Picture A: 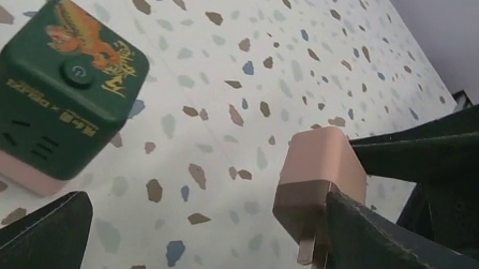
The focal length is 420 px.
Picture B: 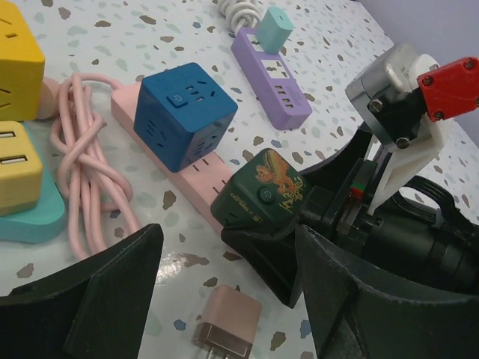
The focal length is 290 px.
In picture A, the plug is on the right.
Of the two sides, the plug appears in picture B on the left.
